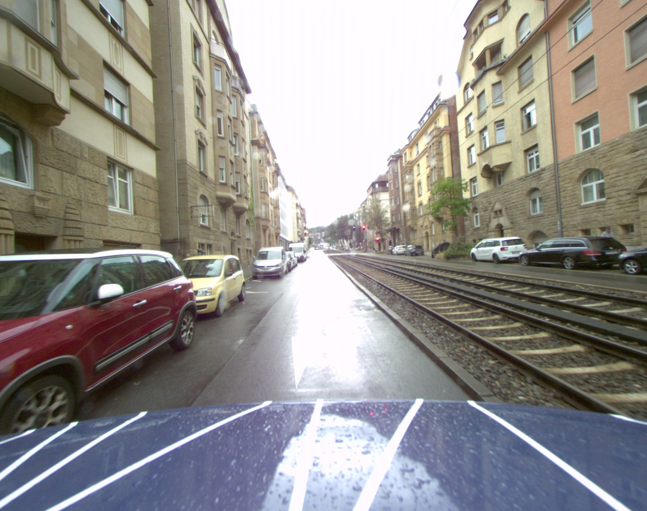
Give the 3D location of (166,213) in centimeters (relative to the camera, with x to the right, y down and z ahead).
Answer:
(-828, -221, 1538)

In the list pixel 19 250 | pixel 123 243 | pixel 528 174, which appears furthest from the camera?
pixel 528 174

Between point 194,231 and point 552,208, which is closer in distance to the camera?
point 194,231

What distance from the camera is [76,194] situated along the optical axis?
8.28 meters

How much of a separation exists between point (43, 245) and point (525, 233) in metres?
27.9

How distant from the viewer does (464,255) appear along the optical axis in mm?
25189

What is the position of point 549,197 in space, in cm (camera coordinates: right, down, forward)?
(1571, -406, 2065)

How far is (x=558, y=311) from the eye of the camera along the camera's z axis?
6.71 meters

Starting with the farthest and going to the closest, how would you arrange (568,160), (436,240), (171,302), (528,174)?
(436,240) > (528,174) > (568,160) > (171,302)

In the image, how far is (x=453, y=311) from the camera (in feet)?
25.6

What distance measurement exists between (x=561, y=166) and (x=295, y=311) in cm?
2129

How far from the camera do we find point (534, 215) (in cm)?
2266

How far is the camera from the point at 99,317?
2.84m

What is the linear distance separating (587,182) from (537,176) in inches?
142

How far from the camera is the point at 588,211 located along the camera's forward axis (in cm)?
1782

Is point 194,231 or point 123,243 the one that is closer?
point 123,243

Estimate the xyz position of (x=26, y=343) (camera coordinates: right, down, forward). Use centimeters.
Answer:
(-235, 69, 231)

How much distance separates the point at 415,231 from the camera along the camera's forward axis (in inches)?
1995

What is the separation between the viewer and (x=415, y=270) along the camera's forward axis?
19.9m

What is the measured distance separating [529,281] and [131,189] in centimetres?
1501

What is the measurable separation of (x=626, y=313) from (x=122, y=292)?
9.79 m

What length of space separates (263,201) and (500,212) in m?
25.2

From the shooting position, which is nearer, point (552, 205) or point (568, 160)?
point (568, 160)
